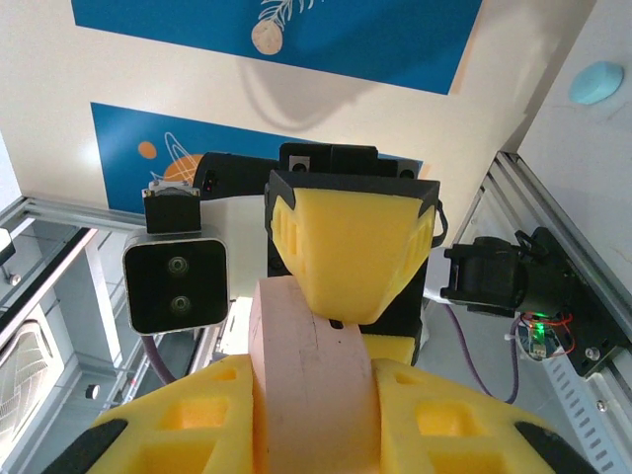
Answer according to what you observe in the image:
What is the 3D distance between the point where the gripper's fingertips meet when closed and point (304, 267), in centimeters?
2.7

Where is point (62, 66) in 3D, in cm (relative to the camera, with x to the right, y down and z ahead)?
(-42.9, -29.0, 65.7)

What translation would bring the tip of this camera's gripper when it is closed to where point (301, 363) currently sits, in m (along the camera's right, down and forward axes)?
(-0.004, -0.008, -0.015)

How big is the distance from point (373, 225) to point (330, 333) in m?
0.028

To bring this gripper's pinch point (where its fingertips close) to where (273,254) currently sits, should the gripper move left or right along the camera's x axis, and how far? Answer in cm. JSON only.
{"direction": "left", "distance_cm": 1.9}

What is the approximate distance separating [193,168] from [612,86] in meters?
0.661

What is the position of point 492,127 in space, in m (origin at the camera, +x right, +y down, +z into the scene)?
(0.312, -0.187, 0.669)

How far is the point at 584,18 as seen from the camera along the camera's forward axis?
0.562m

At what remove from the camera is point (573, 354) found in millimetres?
430

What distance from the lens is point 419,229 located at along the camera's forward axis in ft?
0.348

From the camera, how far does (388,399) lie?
7.1 cm

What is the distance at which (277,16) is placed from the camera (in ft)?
1.934

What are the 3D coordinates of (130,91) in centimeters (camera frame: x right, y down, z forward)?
(-32.0, -25.3, 67.4)

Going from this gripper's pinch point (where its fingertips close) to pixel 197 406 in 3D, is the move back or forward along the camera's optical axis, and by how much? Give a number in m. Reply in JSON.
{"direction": "back", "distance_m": 0.023}

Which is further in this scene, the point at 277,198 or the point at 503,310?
the point at 503,310

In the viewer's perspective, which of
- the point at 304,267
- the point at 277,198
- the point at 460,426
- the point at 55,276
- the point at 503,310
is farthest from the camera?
the point at 55,276

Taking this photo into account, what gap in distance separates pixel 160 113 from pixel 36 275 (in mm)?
2921

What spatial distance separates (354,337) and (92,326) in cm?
486.9

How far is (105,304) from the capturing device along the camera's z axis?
4.095m

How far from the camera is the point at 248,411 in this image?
0.069 m

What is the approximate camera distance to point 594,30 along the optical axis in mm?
497

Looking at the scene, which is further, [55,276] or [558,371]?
[55,276]

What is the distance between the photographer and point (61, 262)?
2.990 m

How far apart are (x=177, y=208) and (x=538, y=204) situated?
21.32 inches

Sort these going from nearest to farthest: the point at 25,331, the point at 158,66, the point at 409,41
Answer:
the point at 409,41, the point at 158,66, the point at 25,331

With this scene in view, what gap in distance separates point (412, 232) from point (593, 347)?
1.394 feet

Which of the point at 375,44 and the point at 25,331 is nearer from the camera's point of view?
the point at 375,44
